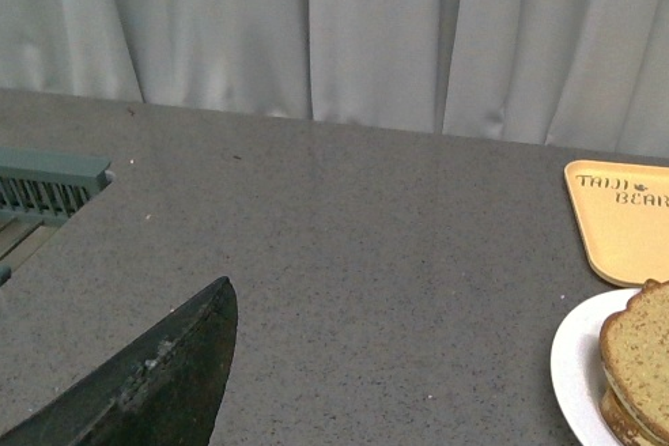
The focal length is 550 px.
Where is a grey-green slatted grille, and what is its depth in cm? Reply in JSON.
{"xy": [37, 184], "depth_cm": 64.5}
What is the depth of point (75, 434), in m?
0.062
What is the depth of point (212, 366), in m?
0.088
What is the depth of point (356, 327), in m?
0.452
